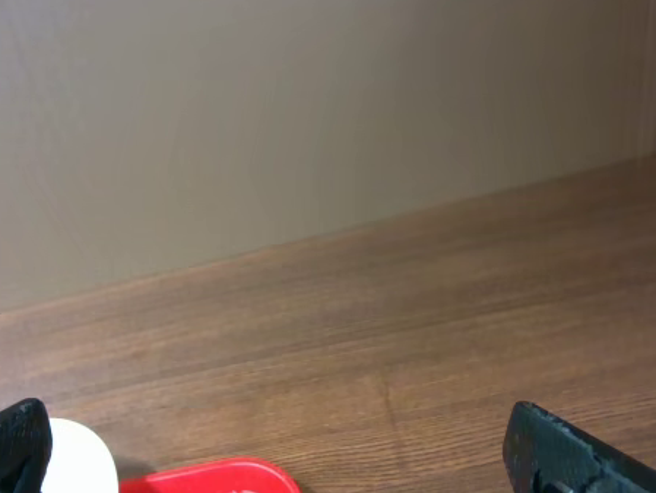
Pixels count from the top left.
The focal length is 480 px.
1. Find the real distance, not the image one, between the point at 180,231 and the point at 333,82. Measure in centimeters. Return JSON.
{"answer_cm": 26.4}
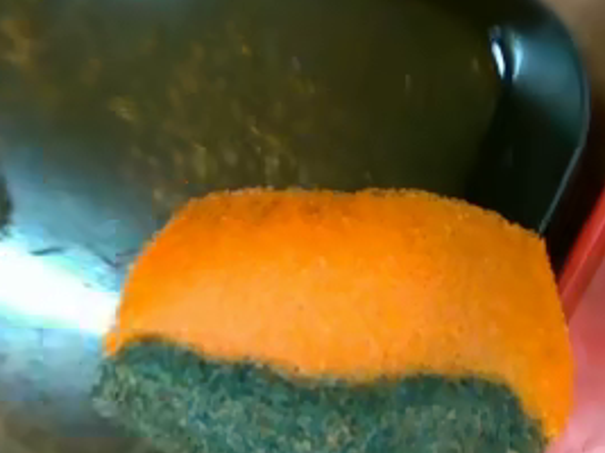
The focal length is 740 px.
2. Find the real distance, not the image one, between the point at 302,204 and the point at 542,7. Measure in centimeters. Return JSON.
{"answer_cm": 11.1}
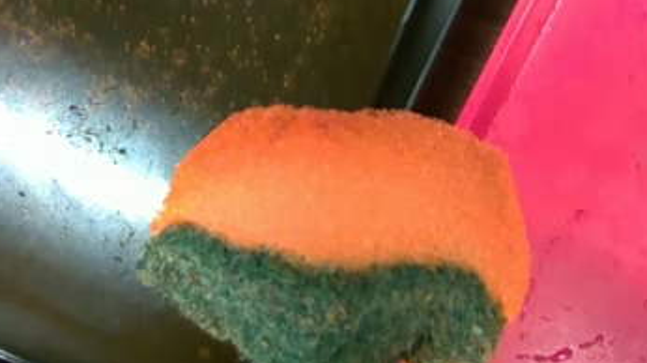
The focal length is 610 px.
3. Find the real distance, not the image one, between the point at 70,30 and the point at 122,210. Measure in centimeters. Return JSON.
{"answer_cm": 7.0}
